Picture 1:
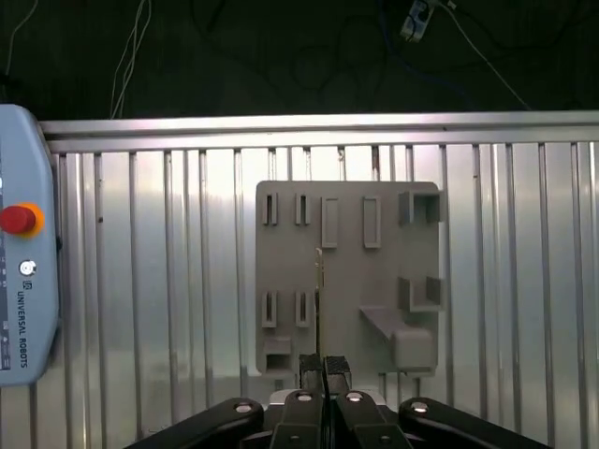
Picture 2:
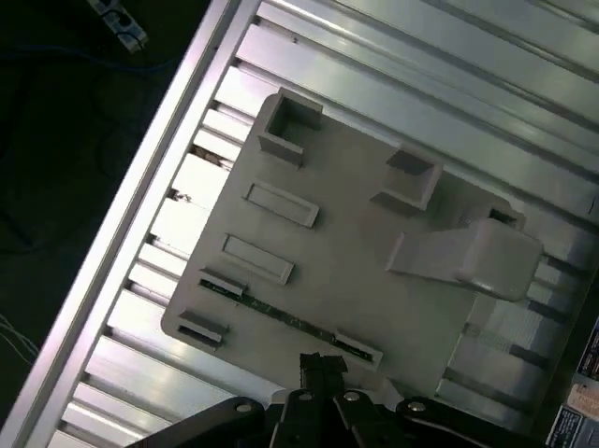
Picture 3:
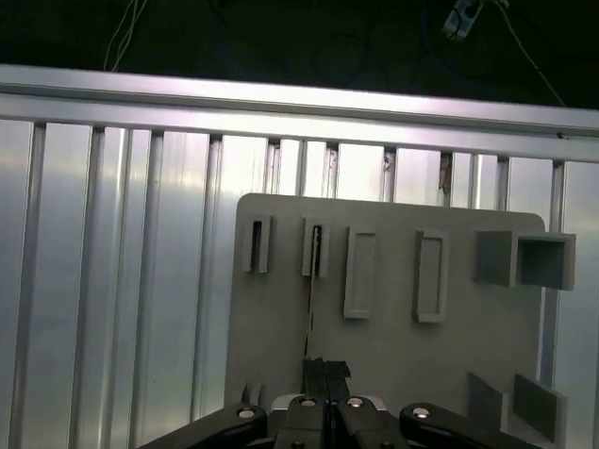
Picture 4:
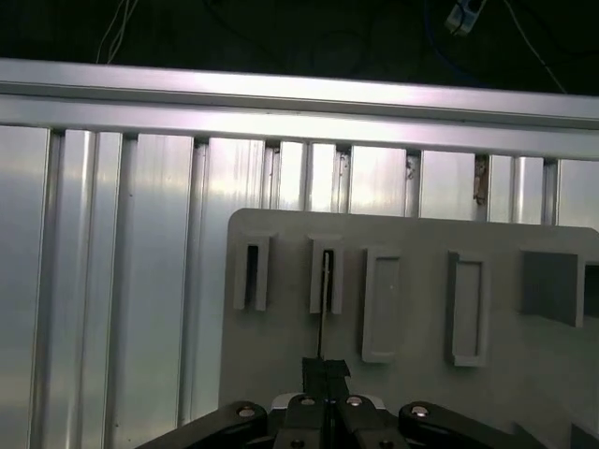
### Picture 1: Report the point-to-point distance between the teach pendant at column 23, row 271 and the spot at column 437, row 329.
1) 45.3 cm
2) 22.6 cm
1)

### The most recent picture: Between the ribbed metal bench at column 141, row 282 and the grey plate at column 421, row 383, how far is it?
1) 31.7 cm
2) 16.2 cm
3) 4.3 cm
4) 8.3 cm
2)

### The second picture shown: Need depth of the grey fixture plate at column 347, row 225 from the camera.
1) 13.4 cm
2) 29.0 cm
2)

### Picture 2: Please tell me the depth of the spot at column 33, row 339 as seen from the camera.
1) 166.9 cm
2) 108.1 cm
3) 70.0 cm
2)

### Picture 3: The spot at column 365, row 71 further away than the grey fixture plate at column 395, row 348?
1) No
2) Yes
2)

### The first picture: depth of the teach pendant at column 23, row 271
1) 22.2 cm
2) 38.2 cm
2)

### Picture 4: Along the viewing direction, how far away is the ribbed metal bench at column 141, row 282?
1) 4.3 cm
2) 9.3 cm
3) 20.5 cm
3)

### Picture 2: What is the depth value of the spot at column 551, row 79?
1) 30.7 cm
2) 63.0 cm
1)

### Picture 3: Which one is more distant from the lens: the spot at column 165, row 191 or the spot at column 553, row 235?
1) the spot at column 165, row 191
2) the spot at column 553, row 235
1)

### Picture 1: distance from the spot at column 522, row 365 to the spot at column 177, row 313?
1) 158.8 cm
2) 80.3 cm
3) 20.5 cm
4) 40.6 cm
4)

